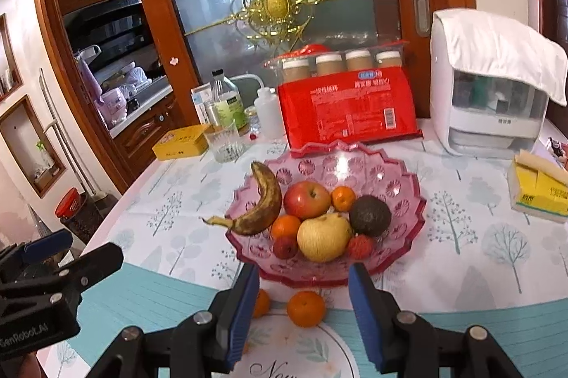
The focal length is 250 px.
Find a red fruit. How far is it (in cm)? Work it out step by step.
Position in the image: (360, 246)
Opposite edges: (348, 243), (372, 252)
Size in the image = √((372 - 348)² + (252 - 243)²) = 26 px
Physical size ≈ 3.2 cm
Depth = focal length · physical size / size in the image = 250 · 3.2 / 26 = 30.8 cm
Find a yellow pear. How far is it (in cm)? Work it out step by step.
Position in the image: (324, 236)
Opposite edges: (298, 245), (352, 230)
Size in the image = √((352 - 298)² + (245 - 230)²) = 56 px
Physical size ≈ 7.0 cm
Depth = focal length · physical size / size in the image = 250 · 7.0 / 56 = 31.2 cm
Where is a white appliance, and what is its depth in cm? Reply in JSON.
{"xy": [496, 72], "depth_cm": 28.2}
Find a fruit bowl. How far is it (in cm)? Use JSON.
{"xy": [367, 171], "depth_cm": 40.8}
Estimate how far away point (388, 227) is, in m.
0.334
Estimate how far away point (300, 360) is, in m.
0.255
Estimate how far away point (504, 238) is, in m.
0.302
